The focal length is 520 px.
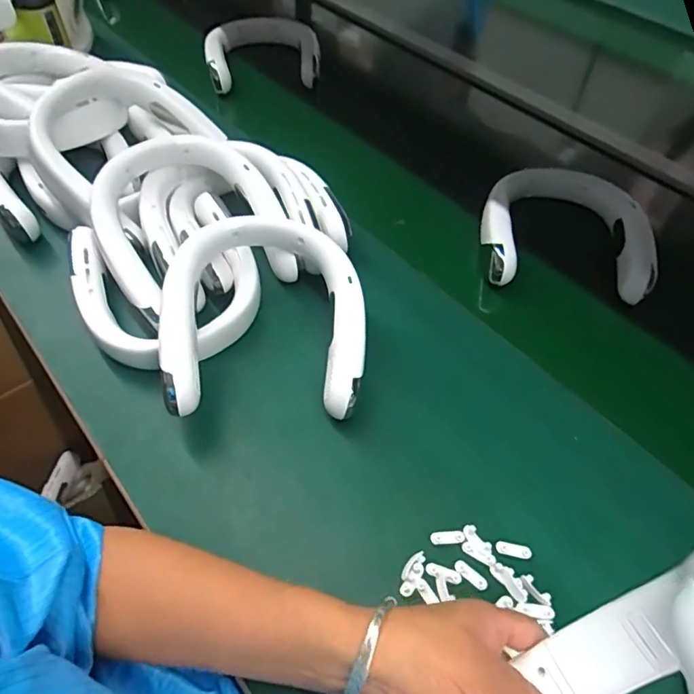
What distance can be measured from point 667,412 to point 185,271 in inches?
22.30

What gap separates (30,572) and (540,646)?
0.301m

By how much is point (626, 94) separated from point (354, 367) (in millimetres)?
1563

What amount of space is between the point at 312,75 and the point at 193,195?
37.6 cm

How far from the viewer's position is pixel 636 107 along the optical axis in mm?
1534

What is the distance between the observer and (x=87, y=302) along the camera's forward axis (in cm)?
52.8

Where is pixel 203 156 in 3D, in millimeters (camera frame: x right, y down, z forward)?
(-163, -217, 590)

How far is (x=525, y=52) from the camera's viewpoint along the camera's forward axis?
1761 millimetres

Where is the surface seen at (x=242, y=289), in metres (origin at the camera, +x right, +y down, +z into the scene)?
(-0.109, -0.060, 0.544)

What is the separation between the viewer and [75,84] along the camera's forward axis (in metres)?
0.623

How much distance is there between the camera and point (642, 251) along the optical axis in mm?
599

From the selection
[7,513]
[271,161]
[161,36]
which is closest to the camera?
[7,513]

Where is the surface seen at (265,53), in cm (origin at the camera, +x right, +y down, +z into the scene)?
(-15.3, -54.8, 96.9)

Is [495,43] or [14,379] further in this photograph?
[495,43]

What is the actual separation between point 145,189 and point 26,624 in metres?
0.465

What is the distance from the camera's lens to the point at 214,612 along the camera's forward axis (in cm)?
31.5

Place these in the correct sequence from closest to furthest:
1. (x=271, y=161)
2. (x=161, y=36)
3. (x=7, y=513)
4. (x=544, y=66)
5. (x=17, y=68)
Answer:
(x=7, y=513)
(x=271, y=161)
(x=17, y=68)
(x=161, y=36)
(x=544, y=66)

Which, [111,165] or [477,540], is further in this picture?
[111,165]

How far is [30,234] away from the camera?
610 millimetres

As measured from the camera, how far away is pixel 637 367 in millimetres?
615

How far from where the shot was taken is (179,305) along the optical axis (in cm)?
48.3

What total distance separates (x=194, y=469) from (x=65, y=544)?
0.572ft

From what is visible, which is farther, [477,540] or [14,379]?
[14,379]
